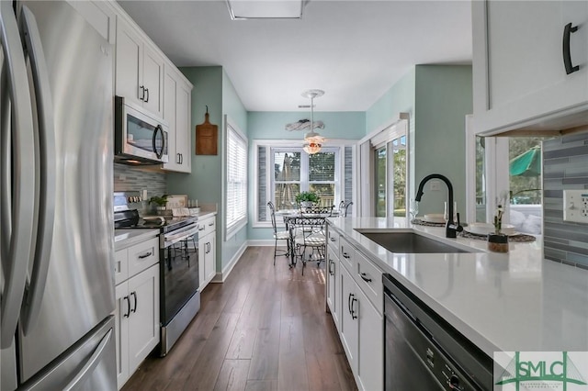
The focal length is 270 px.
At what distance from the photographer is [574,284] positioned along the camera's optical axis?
2.57ft

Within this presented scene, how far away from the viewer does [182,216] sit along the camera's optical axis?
2.62 metres

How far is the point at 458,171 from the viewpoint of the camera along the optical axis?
3531 mm

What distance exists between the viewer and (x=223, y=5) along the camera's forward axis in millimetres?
2320

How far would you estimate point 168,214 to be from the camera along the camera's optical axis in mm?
2701

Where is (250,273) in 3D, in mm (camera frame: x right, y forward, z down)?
(-610, 3805, 1085)

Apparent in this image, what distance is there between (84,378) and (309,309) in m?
1.99

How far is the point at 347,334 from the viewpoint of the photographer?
1704 millimetres

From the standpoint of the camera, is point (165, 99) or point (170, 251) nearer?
point (170, 251)

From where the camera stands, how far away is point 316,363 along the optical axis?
72.6 inches

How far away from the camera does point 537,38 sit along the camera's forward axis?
751mm

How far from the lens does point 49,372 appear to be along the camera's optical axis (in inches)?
32.4

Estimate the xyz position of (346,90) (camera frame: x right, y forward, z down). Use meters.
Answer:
(0.84, 4.33, -1.67)

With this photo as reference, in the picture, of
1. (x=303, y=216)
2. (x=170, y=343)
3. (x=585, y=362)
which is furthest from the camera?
(x=303, y=216)

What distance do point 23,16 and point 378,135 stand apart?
462cm

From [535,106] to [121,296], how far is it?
1.95 meters

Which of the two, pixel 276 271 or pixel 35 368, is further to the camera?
pixel 276 271

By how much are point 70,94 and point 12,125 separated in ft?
0.86

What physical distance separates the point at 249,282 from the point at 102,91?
2.80m

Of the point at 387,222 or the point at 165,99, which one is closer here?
the point at 387,222

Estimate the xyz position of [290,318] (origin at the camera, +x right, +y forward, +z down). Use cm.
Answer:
(-3, 247, 112)

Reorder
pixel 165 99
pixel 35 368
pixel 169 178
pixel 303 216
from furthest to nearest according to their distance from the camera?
pixel 303 216 > pixel 169 178 > pixel 165 99 > pixel 35 368

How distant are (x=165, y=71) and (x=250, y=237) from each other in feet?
11.5
